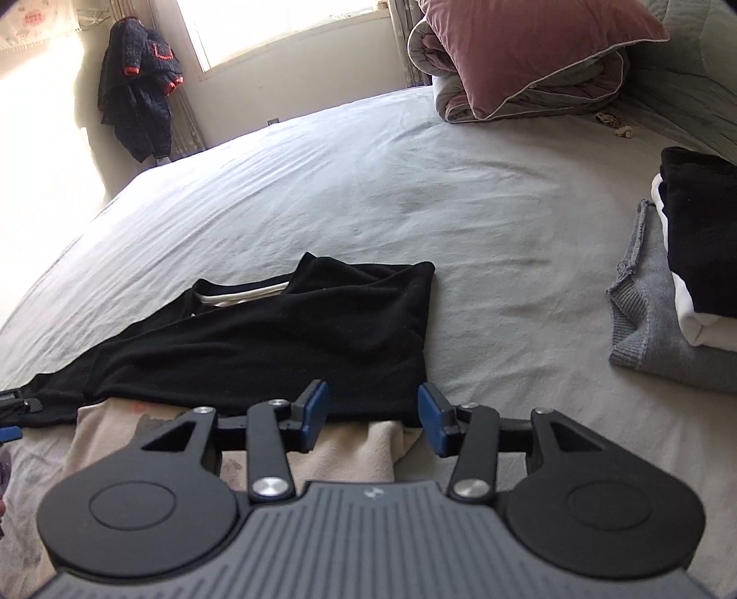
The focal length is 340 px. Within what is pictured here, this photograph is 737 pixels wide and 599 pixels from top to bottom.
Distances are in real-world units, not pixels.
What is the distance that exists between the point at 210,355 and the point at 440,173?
1.252ft

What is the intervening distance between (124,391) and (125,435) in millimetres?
53

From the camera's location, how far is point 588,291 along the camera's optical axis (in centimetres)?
24.2

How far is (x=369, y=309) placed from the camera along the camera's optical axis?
0.286 meters

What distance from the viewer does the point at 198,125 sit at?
2104mm

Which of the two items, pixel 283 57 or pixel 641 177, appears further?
pixel 283 57

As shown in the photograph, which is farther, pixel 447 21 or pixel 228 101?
pixel 228 101

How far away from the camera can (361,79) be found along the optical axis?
192.0 cm

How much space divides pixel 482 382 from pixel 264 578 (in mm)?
202

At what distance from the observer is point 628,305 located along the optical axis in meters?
0.205

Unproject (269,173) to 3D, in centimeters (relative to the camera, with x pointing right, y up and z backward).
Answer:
(-22.2, 28.8, -68.6)

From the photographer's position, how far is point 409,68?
5.632 ft

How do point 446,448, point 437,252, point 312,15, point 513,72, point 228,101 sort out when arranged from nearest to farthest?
point 446,448
point 437,252
point 513,72
point 312,15
point 228,101

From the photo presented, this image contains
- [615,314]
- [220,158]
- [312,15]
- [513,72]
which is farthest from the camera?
[312,15]

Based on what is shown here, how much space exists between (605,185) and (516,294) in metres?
0.235

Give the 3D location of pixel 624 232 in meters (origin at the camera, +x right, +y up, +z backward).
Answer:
(0.257, 0.074, -0.271)

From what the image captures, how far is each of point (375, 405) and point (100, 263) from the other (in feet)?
2.710

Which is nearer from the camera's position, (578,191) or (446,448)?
(446,448)

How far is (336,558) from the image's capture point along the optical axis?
3.9 cm

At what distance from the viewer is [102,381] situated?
307 millimetres

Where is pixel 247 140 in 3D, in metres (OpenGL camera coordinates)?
(-0.471, 0.627, -1.136)

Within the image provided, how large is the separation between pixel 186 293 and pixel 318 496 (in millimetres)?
385

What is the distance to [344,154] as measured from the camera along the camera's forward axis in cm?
65.4
